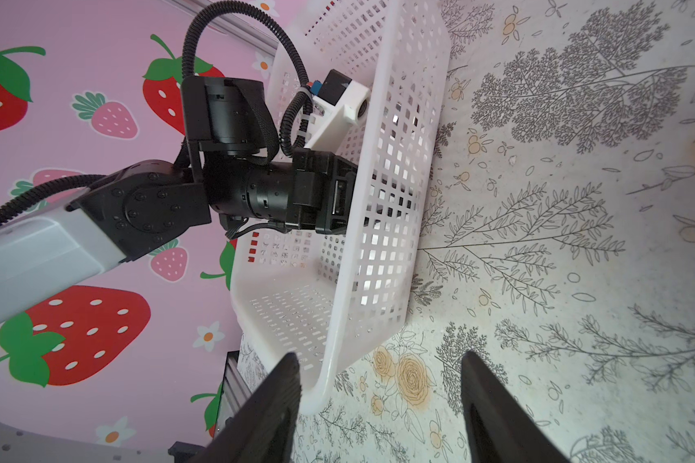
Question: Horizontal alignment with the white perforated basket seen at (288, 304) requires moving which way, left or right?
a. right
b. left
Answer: b

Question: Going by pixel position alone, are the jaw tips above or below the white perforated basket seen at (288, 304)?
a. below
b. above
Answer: a

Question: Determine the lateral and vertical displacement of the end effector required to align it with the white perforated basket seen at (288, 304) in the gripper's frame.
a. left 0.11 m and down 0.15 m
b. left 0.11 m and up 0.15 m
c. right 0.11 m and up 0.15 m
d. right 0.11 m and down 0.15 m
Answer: a

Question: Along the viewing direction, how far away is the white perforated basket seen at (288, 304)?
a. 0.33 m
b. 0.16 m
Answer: a

